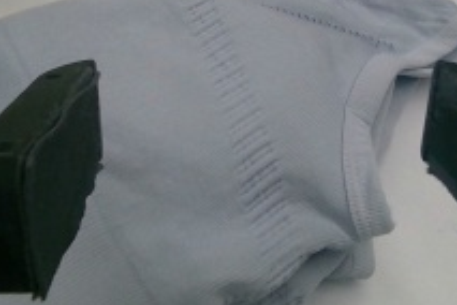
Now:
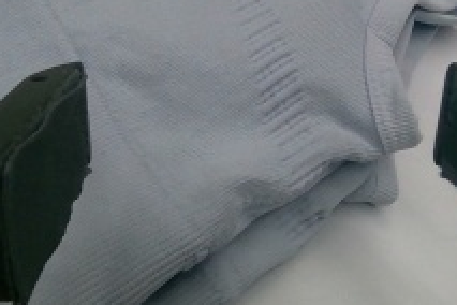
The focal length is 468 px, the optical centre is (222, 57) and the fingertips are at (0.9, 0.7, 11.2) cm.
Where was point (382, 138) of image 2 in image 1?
[357, 228]
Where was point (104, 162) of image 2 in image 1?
[93, 262]
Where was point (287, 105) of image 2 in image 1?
[267, 194]
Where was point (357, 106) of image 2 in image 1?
[334, 195]
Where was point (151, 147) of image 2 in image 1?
[137, 244]
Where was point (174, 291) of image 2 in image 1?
out of view
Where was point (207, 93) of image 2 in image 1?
[190, 185]
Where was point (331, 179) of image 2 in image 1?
[309, 264]
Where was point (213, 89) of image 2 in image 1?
[197, 181]
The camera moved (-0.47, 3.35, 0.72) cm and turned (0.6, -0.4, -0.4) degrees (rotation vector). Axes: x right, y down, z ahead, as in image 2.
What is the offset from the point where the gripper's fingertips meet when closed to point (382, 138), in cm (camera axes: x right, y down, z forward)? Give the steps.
In image 1: (357, 228)
Lens distortion: small
Without the rotation = (357, 228) rotated by (-0.6, 0.4, 0.4) degrees = (360, 235)
Disparity in y = 235 - 138 = 97 px
Pixels from centre = 235 - 57 = 178 px
Depth = (focal length * move down - pixels from centre * move ahead) / disparity = (468 * 3.35 - 178 * 0.72) / 97 = (1567.8 - 128.16) / 97 = 1439.64 / 97 = 14.8 cm
Right of the camera = (x - centre x) * depth / focal length = (382 - 222) * 14.8 / 468 = 5.1 cm
Down from the camera = (y - centre y) * depth / focal length = (138 - 57) * 14.8 / 468 = 2.6 cm
Offset = (right, down, depth) - fingertips = (5.1, 2.6, 14.8) - (0.9, 0.7, 11.2) = (4.2, 1.9, 3.6) cm
Is that point where the fingertips would close? no
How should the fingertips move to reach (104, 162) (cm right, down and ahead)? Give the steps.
In image 1: (93, 262)
Lens distortion: small
Without the rotation = (93, 262) rotated by (-0.6, 0.4, 0.4) degrees = (94, 267)
Disparity in y = 267 - 162 = 105 px
Pixels from centre = 267 - 57 = 210 px
Depth = (focal length * move down - pixels from centre * move ahead) / disparity = (468 * 3.35 - 210 * 0.72) / 105 = (1567.8 - 151.2) / 105 = 1416.6 / 105 = 13.5 cm
Right of the camera = (x - centre x) * depth / focal length = (104 - 222) * 13.5 / 468 = -3.4 cm
Down from the camera = (y - centre y) * depth / focal length = (162 - 57) * 13.5 / 468 = 3.0 cm
Offset = (right, down, depth) - fingertips = (-3.4, 3.0, 13.5) - (0.9, 0.7, 11.2) = (-4.3, 2.3, 2.3) cm
Is that point where the fingertips would close? no
